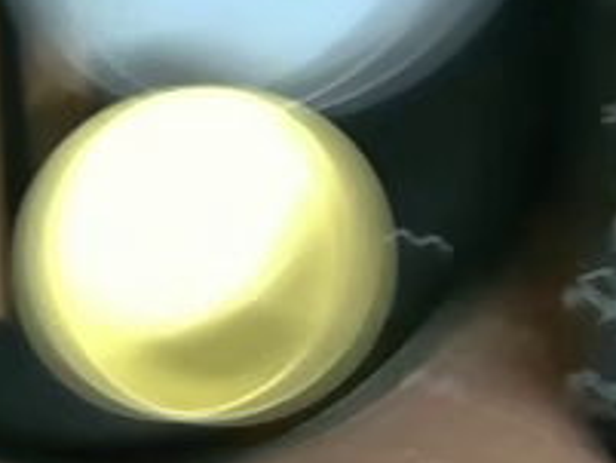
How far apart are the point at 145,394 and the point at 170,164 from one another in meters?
0.090

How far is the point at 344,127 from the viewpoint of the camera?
40.8cm

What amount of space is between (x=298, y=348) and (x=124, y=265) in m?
0.075

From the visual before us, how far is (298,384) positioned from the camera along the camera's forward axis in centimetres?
37.9

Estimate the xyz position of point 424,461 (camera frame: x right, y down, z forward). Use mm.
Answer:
(41, 86, 391)

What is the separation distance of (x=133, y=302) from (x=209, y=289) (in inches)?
1.24

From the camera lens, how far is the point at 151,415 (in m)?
0.396

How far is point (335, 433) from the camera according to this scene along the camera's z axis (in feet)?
1.296

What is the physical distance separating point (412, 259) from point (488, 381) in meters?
0.053

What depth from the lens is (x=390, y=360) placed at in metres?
0.378

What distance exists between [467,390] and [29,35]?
0.234 m

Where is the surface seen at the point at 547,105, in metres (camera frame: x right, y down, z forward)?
(0.083, -0.045, 0.396)

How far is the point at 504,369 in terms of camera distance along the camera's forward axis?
393mm

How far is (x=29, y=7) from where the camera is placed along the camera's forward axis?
0.431m

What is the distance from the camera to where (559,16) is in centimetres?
39.9

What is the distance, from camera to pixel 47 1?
42.6 cm

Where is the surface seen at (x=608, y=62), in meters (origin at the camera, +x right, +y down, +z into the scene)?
(0.105, -0.061, 0.405)

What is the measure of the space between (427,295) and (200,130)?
103 millimetres
